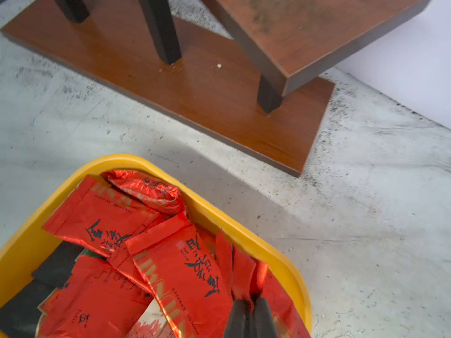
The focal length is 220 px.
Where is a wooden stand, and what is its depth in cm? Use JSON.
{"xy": [202, 90], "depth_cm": 30.3}
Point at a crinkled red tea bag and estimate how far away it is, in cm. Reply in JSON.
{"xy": [159, 194], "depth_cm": 19.9}
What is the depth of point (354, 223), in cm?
27.2
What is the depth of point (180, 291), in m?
0.173
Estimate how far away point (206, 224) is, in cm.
22.5
